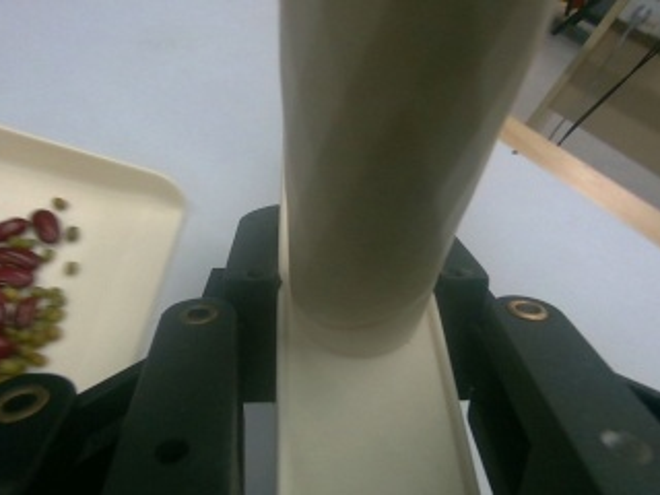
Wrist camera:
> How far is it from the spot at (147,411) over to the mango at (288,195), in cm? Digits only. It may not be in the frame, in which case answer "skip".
skip
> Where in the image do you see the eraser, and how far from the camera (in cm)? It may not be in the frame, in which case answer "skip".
skip
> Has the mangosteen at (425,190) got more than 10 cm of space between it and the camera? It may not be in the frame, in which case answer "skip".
skip
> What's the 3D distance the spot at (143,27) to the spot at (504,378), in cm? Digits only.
29.9
